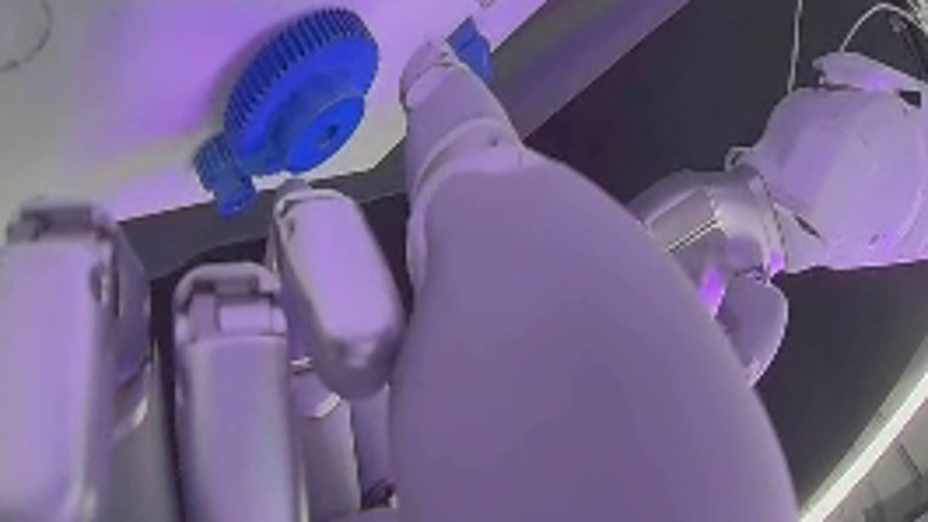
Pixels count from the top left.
1. Jaw opening for the blue gear at 299,99? Tell me briefly.
Around 0.056 m, I'd say.
2. For this image, determine the depth of the blue gear at 299,99. Tell me briefly.
Maybe 0.148 m.
